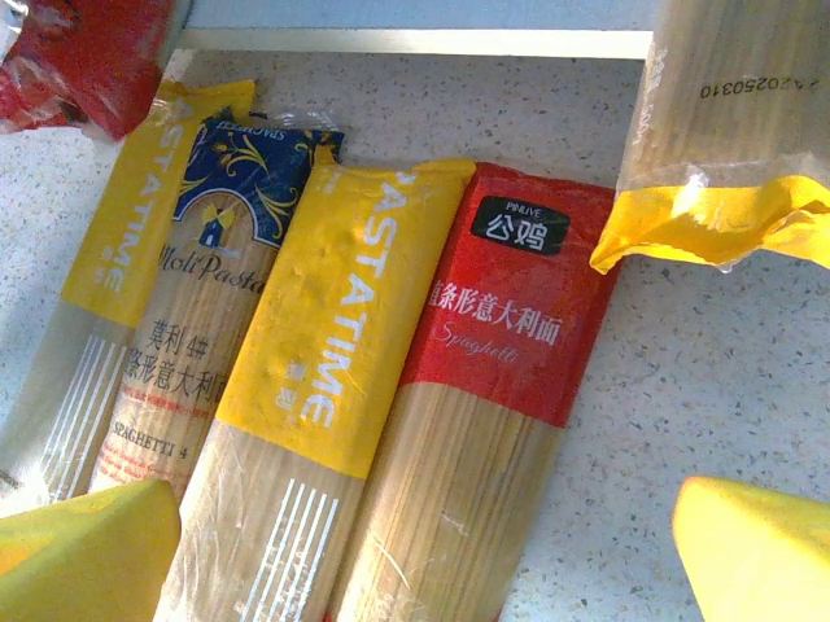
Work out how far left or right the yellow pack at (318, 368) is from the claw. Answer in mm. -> left by 48
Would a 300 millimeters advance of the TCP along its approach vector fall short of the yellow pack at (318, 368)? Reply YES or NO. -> NO
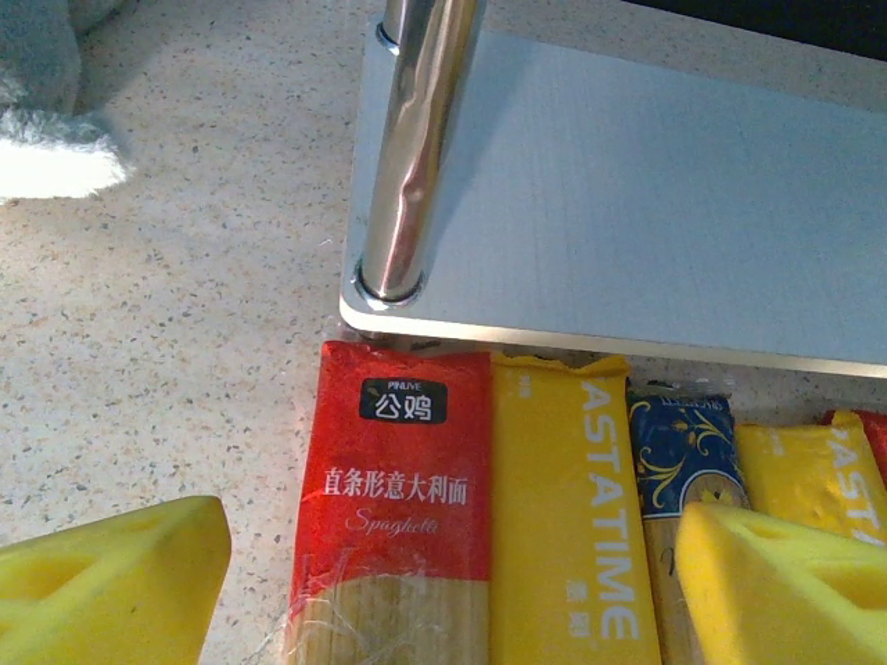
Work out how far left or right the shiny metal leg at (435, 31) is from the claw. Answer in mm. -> left by 5
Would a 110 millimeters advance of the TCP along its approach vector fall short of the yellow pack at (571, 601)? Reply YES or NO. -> NO
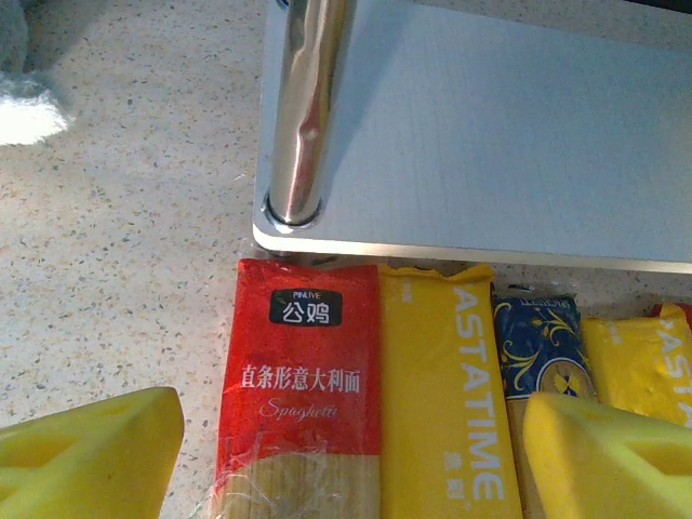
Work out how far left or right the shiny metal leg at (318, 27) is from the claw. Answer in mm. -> left by 12
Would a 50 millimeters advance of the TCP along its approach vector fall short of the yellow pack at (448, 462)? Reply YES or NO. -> YES
